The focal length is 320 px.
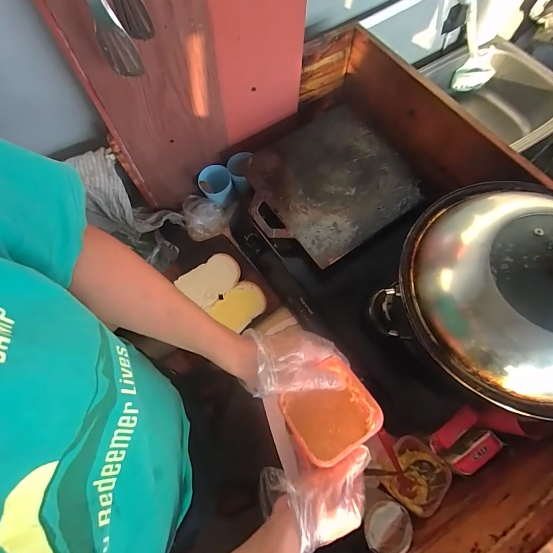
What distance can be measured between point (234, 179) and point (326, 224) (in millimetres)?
261

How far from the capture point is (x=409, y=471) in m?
0.548

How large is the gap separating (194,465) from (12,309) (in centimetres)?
113.7

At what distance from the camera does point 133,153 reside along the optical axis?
626 mm

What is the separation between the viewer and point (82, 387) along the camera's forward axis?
23.2 cm

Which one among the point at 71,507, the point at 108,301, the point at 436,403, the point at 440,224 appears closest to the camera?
the point at 71,507

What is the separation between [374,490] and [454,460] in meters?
0.145

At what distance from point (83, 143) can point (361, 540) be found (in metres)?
0.883

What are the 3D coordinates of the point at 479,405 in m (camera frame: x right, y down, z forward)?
(0.358, 0.229, 0.559)

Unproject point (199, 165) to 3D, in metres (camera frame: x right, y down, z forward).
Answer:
(-0.171, -0.248, 0.705)

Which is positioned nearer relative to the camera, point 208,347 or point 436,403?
point 208,347

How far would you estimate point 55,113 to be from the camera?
592 millimetres

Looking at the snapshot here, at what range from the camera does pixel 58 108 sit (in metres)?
0.588

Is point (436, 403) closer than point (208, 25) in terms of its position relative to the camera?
No

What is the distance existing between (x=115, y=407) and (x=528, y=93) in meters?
1.404

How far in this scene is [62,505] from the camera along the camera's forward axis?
217mm

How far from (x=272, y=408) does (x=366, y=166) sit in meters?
0.525

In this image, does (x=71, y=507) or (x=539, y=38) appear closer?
(x=71, y=507)

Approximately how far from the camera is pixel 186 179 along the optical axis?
725 mm

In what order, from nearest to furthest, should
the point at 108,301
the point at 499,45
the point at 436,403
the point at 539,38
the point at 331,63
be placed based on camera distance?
1. the point at 108,301
2. the point at 436,403
3. the point at 331,63
4. the point at 499,45
5. the point at 539,38

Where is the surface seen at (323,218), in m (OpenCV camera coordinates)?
(0.091, -0.110, 0.605)

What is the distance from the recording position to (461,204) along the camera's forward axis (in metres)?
0.472

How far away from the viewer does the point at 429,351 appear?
410 millimetres
